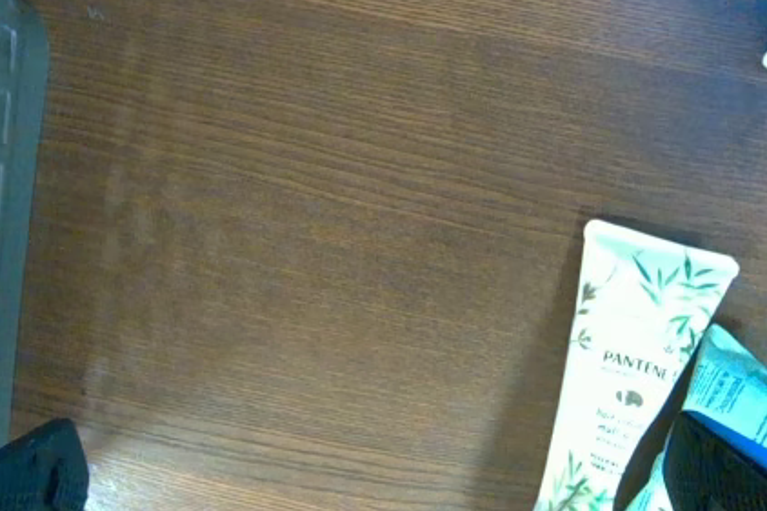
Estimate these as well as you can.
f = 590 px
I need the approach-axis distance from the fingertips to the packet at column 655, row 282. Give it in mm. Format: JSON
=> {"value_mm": 185}
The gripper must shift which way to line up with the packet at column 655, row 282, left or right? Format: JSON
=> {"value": "right"}
